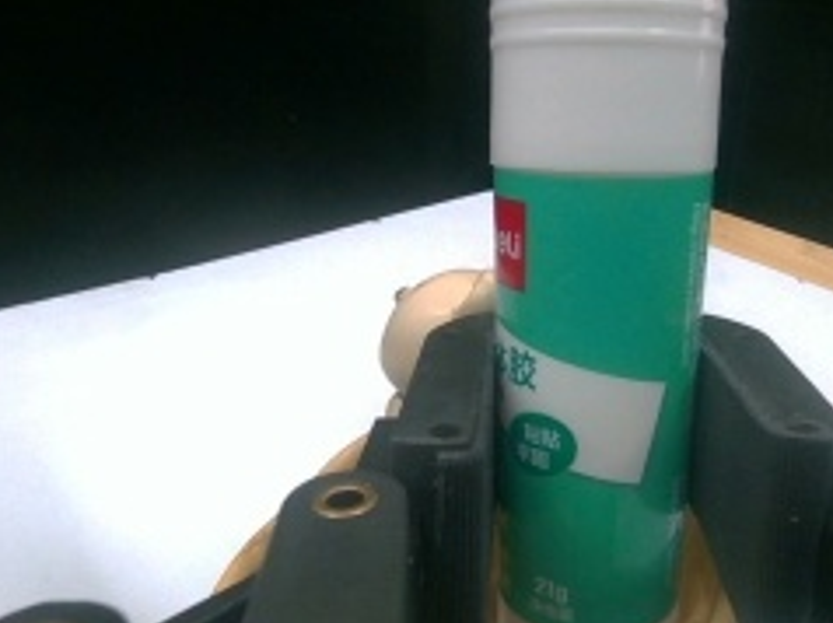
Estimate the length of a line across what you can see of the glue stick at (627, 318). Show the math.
Real span ≈ 2.2 cm
Opposite edges: (498, 318), (698, 318)
Span in the image = 698 − 498 = 200 px
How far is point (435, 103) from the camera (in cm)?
108.3
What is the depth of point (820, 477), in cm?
7.1
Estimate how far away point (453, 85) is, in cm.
109.4
